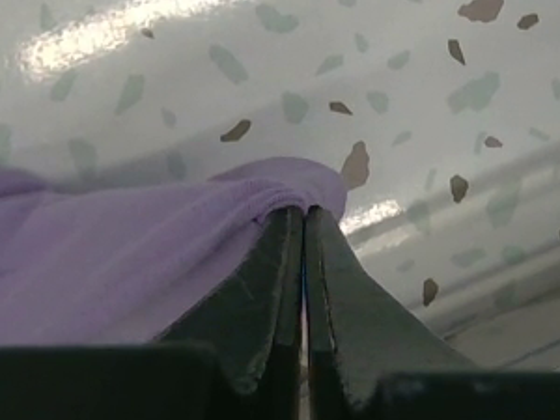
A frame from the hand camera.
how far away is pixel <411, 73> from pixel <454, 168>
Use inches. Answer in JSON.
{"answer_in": 1.9}
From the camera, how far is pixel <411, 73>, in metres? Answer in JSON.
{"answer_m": 0.313}
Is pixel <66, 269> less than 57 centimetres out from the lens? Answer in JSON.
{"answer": true}
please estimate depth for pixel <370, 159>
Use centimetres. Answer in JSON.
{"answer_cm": 31.9}
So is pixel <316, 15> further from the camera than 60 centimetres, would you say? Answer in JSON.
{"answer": false}
